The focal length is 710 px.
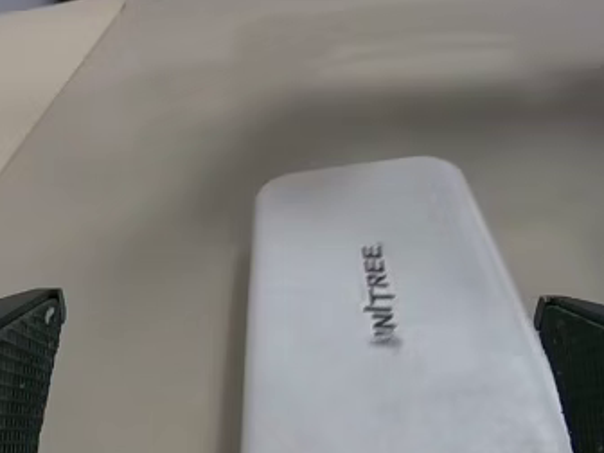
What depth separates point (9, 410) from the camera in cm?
7.8

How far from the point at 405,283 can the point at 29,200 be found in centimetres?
23.7

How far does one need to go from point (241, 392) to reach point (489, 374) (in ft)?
0.258

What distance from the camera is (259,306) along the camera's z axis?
22.9 cm

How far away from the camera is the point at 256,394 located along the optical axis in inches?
7.71

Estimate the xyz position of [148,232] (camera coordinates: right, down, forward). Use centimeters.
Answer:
(-7.2, 0.3, 32.7)

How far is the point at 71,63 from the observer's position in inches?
22.52

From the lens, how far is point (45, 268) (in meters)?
0.317

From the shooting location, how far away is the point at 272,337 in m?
0.215

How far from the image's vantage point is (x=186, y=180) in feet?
1.200

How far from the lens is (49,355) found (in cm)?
9.4

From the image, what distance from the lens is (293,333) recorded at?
21.6 cm

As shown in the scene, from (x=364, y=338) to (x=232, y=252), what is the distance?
0.101 metres

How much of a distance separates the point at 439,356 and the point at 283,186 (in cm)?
11.5

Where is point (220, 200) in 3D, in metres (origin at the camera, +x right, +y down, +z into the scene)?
(-0.040, -0.012, 0.341)

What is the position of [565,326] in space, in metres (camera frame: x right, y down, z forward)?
(0.035, 0.014, 0.097)
